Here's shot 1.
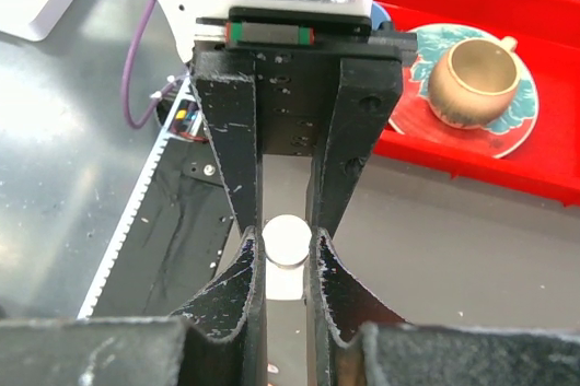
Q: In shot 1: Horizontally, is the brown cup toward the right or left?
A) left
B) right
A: B)
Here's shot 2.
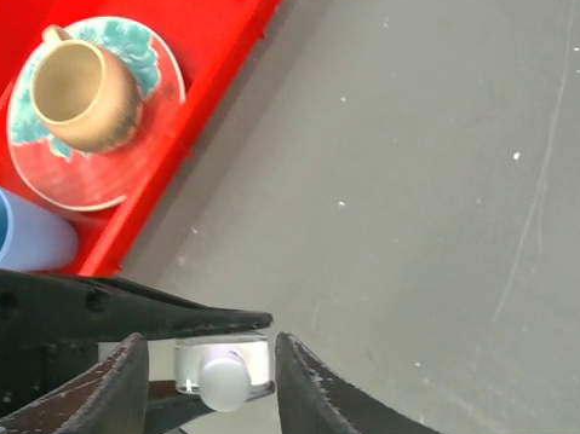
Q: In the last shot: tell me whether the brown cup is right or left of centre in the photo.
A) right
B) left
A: B)
